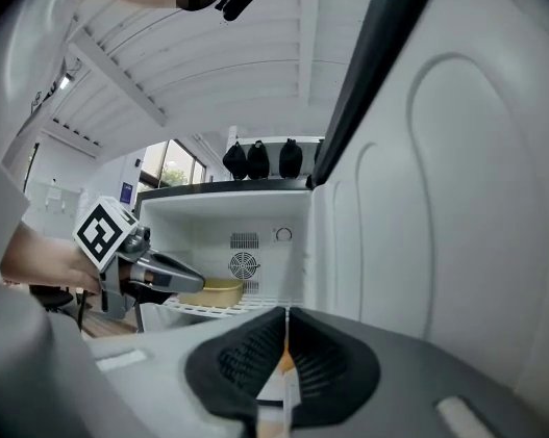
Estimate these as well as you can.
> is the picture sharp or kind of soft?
kind of soft and blurry
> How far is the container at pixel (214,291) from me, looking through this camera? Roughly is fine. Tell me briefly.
Its depth is about 13 in.
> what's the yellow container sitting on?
it's on a white wire shelf inside the fridge.
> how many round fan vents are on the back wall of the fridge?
there's one round fan vent.
